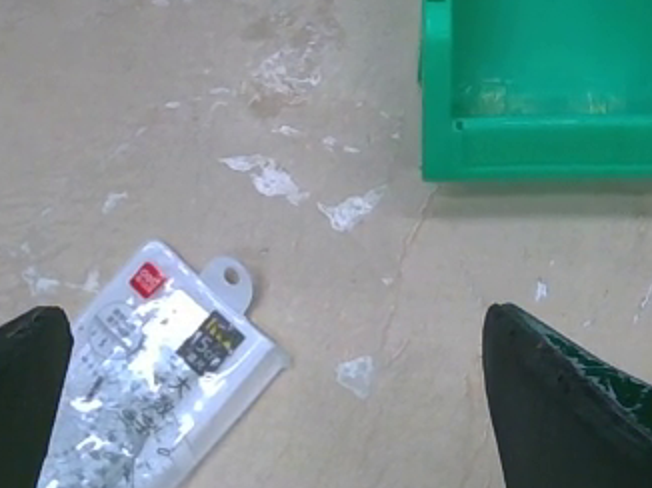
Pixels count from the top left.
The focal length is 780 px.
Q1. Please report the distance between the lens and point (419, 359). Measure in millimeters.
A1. Close to 330mm.

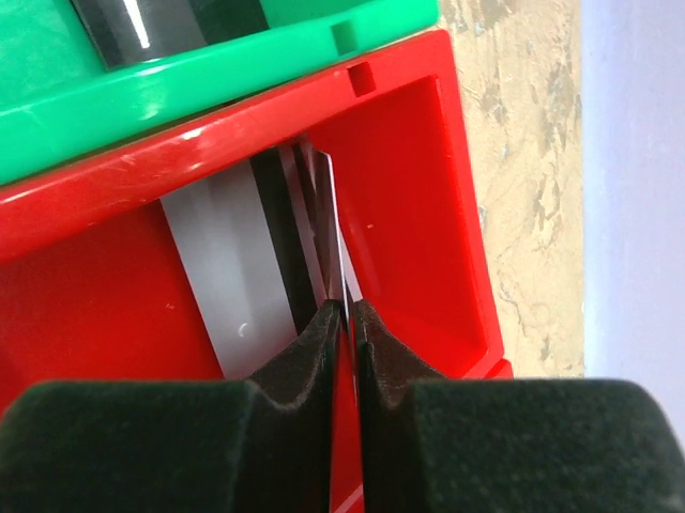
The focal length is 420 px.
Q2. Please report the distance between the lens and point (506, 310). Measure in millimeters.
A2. Close to 310mm.

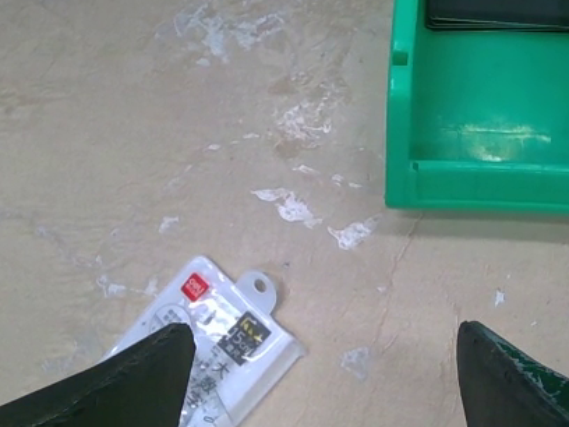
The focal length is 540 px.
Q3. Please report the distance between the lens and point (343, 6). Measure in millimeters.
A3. Close to 328mm.

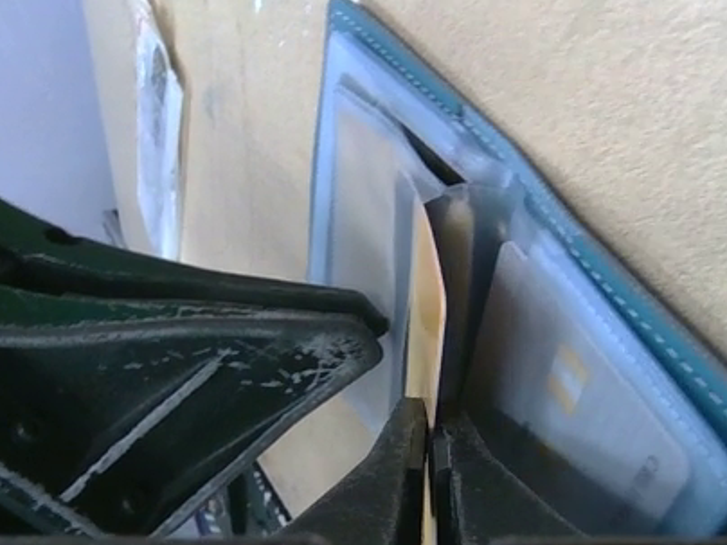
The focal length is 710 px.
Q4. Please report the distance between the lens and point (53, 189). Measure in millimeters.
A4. Close to 665mm.

